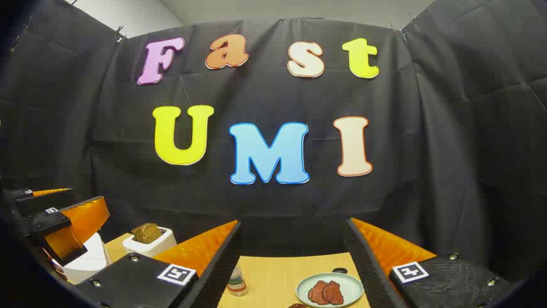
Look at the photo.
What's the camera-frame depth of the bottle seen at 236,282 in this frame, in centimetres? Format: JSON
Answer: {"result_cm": 45.4}
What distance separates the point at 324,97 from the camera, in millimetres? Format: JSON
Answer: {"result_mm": 871}
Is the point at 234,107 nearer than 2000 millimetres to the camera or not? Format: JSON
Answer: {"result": true}
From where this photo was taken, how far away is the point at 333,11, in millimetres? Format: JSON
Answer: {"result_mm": 1784}
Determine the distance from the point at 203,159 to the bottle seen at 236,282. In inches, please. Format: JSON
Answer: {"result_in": 23.3}
